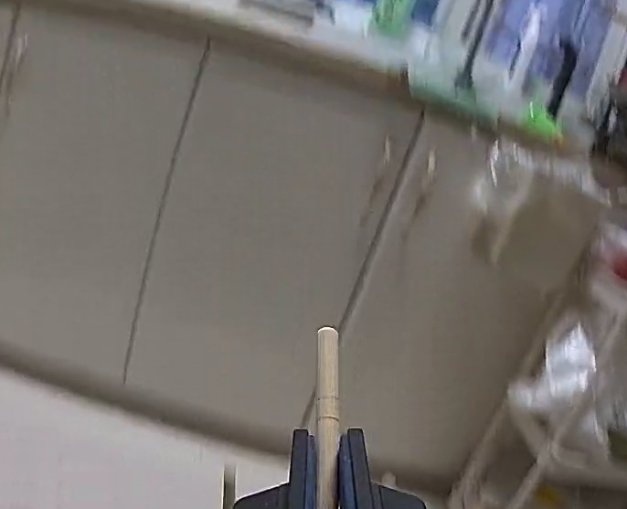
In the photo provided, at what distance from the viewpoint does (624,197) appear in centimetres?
92.2

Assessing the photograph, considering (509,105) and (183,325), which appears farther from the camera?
(509,105)

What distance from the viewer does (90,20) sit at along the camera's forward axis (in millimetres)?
872

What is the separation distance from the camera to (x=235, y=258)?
39.60 inches

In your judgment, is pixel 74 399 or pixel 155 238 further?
pixel 74 399

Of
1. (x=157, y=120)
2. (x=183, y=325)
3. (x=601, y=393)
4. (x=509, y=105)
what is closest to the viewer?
(x=601, y=393)

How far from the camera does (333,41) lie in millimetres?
1411

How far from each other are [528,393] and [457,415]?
226 millimetres

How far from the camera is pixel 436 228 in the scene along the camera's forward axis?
97.0cm

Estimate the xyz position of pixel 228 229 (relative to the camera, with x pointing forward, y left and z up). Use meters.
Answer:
(0.989, 0.150, 0.045)

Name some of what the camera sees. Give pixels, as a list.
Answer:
- wooden chopstick (325,377)

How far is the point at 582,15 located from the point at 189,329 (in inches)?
57.76

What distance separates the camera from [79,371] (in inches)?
43.03

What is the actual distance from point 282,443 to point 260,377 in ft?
0.55

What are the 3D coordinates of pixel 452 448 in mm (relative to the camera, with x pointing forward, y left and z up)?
(1109, -293, -402)

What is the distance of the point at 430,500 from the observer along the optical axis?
110.6 centimetres

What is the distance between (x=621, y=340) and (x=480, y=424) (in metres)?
0.39

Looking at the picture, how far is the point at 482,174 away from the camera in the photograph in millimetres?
931
